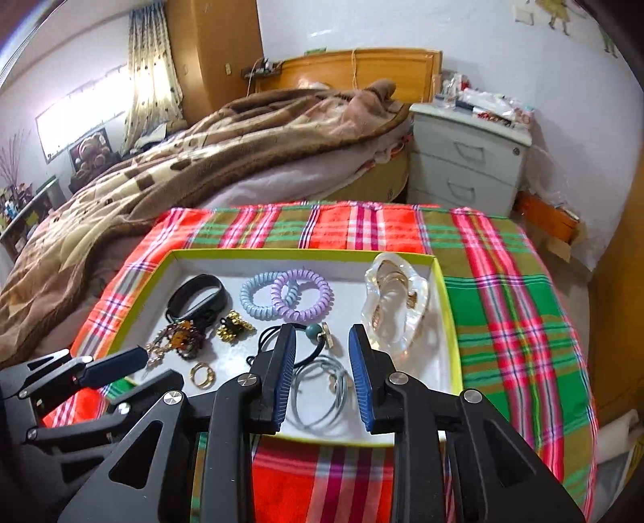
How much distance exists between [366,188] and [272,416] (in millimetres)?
722

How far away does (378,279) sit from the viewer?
0.607ft

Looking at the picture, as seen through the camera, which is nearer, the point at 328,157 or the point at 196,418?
the point at 196,418

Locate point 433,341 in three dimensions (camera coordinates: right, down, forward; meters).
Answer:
(0.089, 0.056, 0.176)

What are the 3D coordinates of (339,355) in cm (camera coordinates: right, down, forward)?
(1.4, 6.4, 17.8)

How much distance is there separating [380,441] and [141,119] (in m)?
2.667

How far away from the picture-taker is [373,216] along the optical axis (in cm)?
29.6

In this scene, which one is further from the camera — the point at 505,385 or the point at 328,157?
the point at 328,157

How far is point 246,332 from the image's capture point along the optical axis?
0.648 feet

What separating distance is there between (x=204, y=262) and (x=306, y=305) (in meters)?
0.122

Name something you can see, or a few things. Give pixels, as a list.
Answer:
- grey-blue elastic hair tie [318,398]

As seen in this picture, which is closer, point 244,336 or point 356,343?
point 356,343

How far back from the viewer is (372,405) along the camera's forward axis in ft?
0.228

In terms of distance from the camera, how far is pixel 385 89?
2.308 feet

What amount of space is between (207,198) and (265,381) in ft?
1.562

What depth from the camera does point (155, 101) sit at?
1547mm

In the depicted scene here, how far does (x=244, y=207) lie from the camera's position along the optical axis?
13.66 inches

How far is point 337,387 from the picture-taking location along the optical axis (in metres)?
0.157
